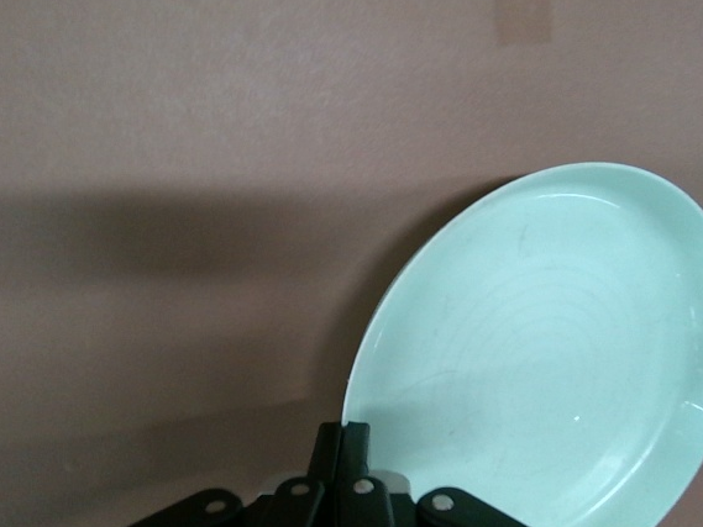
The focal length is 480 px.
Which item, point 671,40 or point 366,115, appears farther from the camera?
point 671,40

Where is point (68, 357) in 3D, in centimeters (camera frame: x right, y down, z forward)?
(-8.9, 3.0, 15.4)

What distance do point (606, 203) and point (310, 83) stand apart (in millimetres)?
117

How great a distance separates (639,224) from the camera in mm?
183

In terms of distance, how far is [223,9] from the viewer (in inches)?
5.70

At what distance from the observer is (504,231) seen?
17.0 centimetres

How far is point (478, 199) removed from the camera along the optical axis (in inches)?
6.95

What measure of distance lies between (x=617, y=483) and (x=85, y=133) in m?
0.25

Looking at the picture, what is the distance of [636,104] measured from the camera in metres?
0.18

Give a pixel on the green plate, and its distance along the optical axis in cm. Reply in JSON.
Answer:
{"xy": [554, 353], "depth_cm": 19.1}

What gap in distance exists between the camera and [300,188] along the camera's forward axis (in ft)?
0.53

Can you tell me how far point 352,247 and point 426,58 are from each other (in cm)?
6.9

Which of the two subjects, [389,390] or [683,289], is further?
[683,289]

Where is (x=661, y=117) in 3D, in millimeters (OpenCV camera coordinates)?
(126, -59, 188)

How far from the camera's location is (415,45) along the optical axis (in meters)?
0.16

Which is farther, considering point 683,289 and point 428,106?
point 683,289

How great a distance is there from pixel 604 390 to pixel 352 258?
0.425 feet

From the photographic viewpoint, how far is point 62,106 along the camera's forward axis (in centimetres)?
14.0
